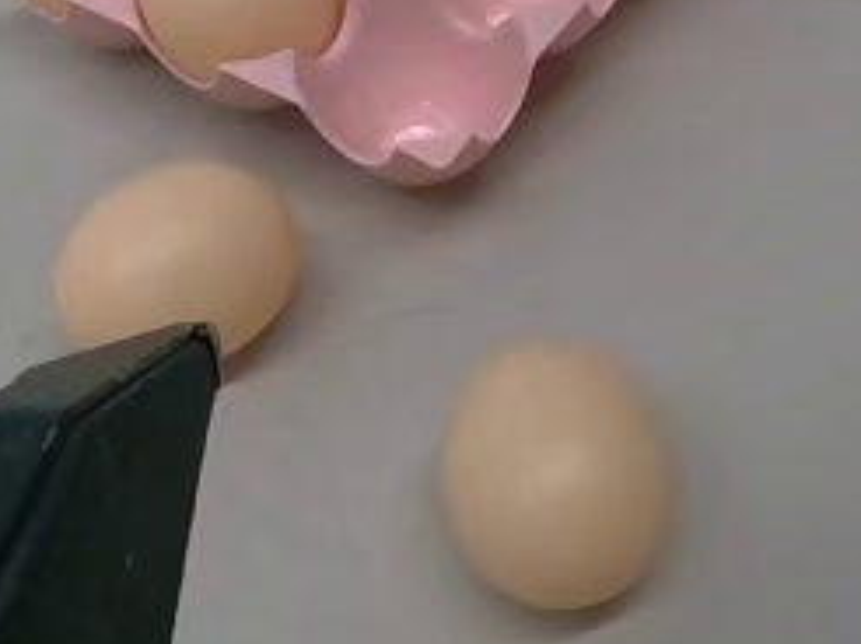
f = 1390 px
| the loose eggs observed depth | 21.0 centimetres |
| the loose eggs grasp width | 3.8 centimetres |
